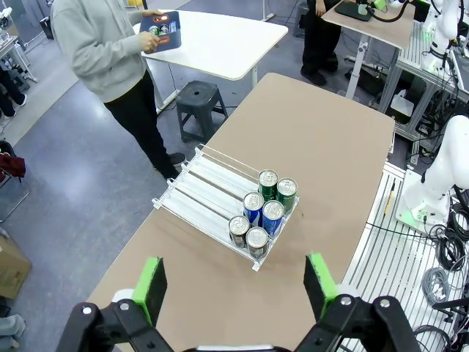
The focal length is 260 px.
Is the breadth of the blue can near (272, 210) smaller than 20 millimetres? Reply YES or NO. NO.
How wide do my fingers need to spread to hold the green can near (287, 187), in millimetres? 46
